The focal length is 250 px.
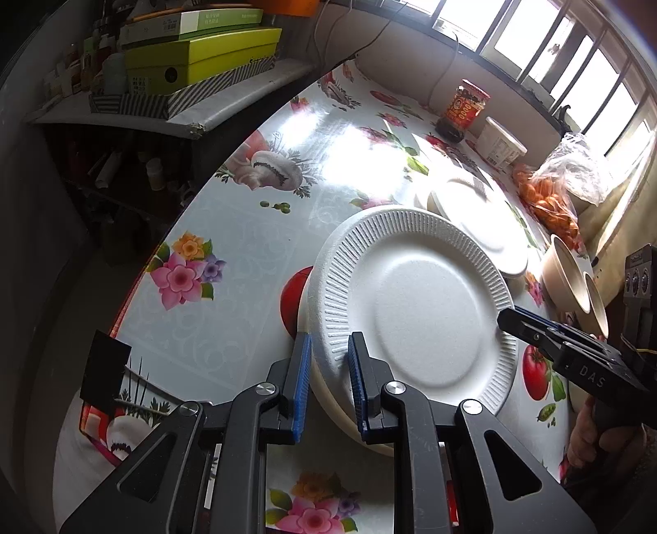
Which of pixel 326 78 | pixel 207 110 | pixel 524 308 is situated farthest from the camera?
pixel 326 78

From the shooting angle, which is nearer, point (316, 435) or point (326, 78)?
point (316, 435)

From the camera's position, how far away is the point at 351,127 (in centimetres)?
30.9

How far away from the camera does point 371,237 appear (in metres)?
0.163

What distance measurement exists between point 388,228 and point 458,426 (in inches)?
5.37

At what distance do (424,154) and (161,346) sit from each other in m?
0.398

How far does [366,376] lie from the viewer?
0.086 meters

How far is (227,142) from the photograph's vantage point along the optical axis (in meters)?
0.351

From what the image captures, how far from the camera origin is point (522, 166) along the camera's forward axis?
0.459 m

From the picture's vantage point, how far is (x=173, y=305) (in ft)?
0.461

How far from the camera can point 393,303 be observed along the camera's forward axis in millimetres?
158

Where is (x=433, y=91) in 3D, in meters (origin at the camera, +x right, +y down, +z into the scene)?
(0.279, -0.484, 0.488)

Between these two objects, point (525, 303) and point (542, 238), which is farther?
point (542, 238)

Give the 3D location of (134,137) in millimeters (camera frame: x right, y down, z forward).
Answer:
(-578, -416, 504)

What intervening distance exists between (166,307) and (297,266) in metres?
0.096

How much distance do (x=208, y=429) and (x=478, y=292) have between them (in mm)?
206

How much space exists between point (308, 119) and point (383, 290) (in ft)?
0.828

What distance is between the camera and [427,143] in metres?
0.365

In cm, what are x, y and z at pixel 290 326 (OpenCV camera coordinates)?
(-2.3, 3.2, 15.8)

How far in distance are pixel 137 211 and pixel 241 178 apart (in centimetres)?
47.5

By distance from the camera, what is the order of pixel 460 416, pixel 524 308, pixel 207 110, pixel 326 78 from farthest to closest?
pixel 326 78, pixel 207 110, pixel 524 308, pixel 460 416

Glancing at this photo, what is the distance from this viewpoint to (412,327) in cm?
15.4
